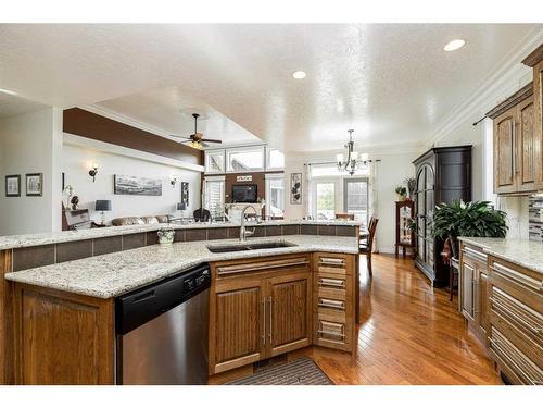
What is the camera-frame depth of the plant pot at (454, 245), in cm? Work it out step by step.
Edge pixels: (453, 236), (456, 259)
True span across the view ≈ 28.1 cm
Apparent span = √((456 - 453)² + (259 - 236)²) = 23 px
Focal length ≈ 250 px
Depth = focal length · true span / apparent span = 250 · 28.1 / 23 = 305.4 cm
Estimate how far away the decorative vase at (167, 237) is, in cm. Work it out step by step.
Edge pixels: (157, 234), (175, 234)
True span across the view ≈ 15.3 cm
Apparent span = 175 - 157 = 18 px
Depth = focal length · true span / apparent span = 250 · 15.3 / 18 = 212.5 cm
